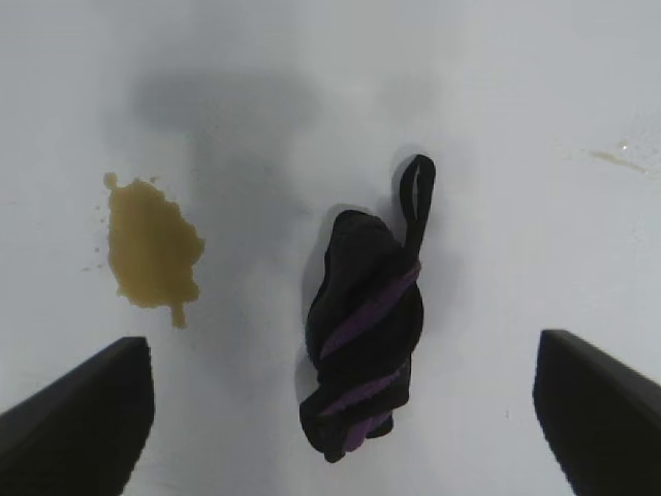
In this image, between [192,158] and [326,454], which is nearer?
[326,454]

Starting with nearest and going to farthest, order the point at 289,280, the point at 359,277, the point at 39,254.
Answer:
the point at 359,277 → the point at 289,280 → the point at 39,254

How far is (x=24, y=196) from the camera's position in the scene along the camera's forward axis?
32.0 cm

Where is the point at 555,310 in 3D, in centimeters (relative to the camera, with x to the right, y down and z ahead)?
(9.5, 3.2, 23.0)

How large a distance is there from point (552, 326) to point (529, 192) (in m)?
0.059

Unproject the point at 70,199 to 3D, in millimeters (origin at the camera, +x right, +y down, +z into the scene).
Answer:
(-153, -21, 310)

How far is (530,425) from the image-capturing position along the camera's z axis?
23.3 centimetres

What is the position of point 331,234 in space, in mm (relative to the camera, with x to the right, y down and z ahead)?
(-1, -1, 261)

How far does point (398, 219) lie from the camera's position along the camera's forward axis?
0.819ft

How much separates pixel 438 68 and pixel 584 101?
64 mm

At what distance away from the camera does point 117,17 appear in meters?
0.298

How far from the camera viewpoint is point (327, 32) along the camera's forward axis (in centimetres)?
26.1

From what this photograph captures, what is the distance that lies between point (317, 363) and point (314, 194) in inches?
3.24

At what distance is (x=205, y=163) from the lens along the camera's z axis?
28.2 centimetres

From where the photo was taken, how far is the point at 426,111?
24.6cm

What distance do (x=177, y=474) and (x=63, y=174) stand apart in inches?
7.15

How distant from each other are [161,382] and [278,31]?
19.7cm

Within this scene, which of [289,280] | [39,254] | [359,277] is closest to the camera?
[359,277]

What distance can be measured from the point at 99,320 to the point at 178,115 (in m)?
0.126

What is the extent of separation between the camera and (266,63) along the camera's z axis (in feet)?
0.888

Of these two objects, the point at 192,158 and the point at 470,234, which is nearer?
the point at 470,234

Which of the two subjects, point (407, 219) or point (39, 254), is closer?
point (407, 219)

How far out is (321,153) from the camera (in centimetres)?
26.2
